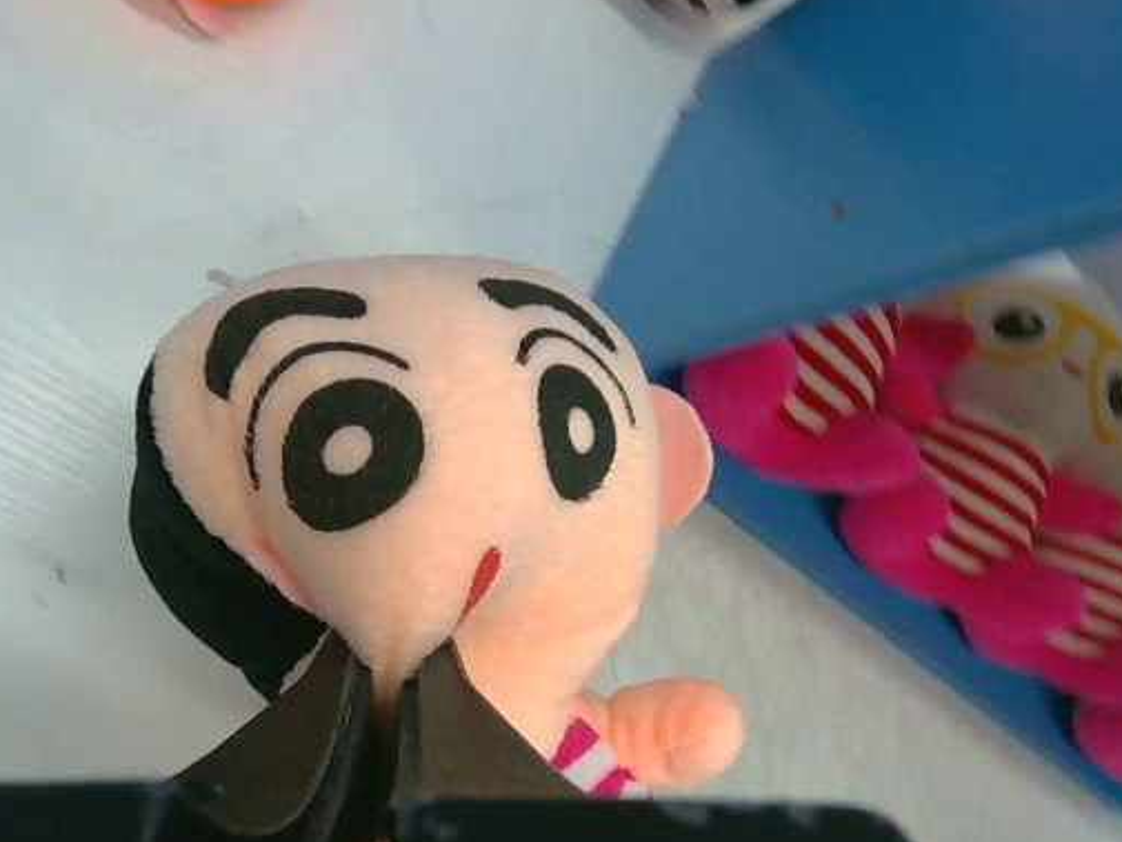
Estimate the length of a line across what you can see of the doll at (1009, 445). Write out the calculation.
Real size ≈ 16.7 cm
Opposite edges: (945, 604), (1074, 287)
Apparent size = √((1074 − 945)² + (604 − 287)²) = 342 px
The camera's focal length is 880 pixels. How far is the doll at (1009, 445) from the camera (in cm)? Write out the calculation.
Depth = focal length × real size / apparent size = 880 × 16.7 / 342 = 43.0 cm
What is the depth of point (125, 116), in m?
0.31
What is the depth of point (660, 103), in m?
0.42
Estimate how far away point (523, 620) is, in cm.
14.4
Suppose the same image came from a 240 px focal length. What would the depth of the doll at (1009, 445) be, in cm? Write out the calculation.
Depth = focal length × real size / apparent size = 240 × 16.7 / 342 = 11.7 cm
